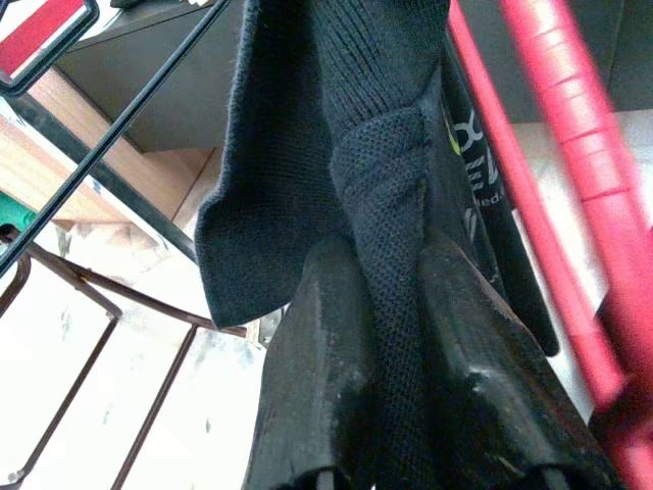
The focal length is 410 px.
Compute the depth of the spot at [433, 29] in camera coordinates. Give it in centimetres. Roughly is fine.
8
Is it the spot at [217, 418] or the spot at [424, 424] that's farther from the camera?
spot at [217, 418]
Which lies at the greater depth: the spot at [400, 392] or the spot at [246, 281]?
spot at [246, 281]
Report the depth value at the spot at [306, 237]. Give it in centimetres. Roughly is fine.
11
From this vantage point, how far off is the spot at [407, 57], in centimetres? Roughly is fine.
8
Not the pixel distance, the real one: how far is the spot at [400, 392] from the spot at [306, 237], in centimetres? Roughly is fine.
6
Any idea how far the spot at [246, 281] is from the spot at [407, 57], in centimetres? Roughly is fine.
7
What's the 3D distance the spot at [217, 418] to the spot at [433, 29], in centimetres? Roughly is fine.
90
